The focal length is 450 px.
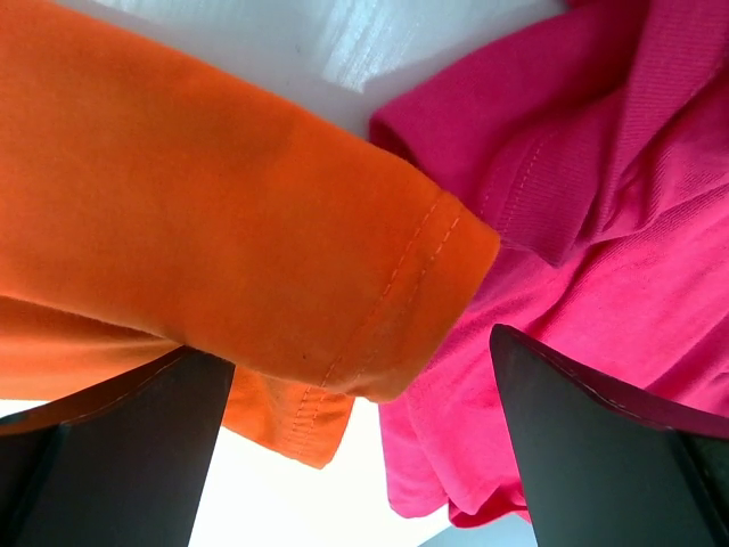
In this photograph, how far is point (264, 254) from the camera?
9.8 centimetres

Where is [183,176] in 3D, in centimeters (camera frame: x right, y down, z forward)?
(-3.8, -2.2, 9.2)

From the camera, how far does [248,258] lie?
0.321 feet

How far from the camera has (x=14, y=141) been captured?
84 millimetres

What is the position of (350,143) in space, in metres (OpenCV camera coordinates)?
(-0.003, -0.029, 0.094)

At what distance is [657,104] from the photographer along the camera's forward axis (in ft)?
0.32

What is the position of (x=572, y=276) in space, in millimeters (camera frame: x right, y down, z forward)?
(73, -1, 157)

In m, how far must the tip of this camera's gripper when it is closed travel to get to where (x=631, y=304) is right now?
0.10

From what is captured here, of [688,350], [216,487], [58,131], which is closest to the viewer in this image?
[58,131]

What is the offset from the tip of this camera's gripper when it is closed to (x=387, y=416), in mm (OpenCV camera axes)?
(12, 49, 66)

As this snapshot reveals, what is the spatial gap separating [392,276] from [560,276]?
0.08m

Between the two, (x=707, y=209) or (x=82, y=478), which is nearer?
(x=82, y=478)

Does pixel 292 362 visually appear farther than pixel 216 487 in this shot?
No

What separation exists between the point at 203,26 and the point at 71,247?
0.05m

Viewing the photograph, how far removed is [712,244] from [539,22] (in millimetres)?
89

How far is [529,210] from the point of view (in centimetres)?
11.2

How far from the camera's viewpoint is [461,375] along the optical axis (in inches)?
7.41

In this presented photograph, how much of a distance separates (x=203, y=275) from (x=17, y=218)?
1.46 inches

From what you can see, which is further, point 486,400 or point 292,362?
point 486,400

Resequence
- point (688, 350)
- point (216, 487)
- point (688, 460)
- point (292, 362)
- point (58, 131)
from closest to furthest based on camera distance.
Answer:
point (688, 460) → point (58, 131) → point (292, 362) → point (688, 350) → point (216, 487)

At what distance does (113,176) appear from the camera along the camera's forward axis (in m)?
0.09

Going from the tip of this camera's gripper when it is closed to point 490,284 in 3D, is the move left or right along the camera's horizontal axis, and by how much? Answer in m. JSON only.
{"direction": "right", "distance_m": 0.043}

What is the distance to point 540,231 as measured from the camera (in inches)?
4.48

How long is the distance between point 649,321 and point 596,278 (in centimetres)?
3.5

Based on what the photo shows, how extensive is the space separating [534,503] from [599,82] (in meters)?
0.10

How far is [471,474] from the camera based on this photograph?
25.9 cm

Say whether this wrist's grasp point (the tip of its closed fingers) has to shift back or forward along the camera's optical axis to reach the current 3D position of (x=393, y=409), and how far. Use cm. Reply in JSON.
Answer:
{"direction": "forward", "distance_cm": 6.0}
